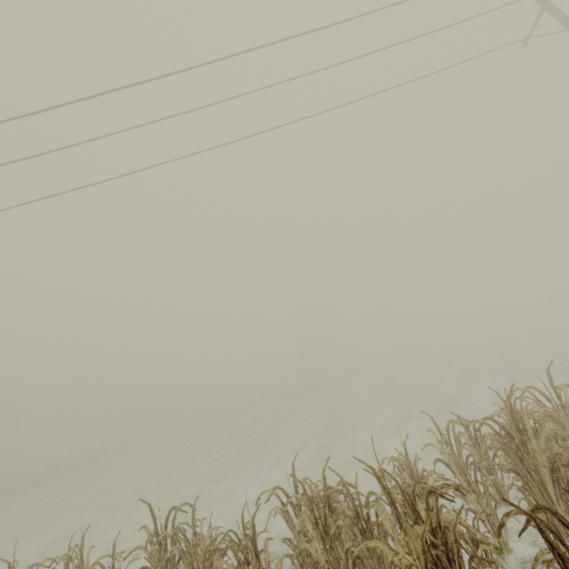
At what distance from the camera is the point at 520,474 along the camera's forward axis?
4201mm

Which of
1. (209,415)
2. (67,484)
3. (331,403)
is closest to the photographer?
(331,403)

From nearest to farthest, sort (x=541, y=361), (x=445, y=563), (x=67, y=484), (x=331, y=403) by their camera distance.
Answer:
(x=445, y=563)
(x=541, y=361)
(x=331, y=403)
(x=67, y=484)

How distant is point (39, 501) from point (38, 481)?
15.7m

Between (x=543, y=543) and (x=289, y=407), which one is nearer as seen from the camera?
(x=543, y=543)

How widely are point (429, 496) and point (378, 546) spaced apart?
0.62 meters

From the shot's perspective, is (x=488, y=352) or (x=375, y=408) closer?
(x=375, y=408)

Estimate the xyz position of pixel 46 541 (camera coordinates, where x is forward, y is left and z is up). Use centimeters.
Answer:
(1381, 1113, -1203)

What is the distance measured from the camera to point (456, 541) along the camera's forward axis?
1.86m

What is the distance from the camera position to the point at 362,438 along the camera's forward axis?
13495 millimetres

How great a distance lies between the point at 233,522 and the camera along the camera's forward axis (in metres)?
8.82

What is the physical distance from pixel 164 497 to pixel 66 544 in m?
3.98

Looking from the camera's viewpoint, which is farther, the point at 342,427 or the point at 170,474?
the point at 170,474

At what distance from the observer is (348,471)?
976 cm

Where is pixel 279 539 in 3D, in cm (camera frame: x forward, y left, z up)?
(688, 11, -597)

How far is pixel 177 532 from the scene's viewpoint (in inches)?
206

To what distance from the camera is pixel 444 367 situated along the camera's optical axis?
30728mm

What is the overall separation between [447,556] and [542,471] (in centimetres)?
327

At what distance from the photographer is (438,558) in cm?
222
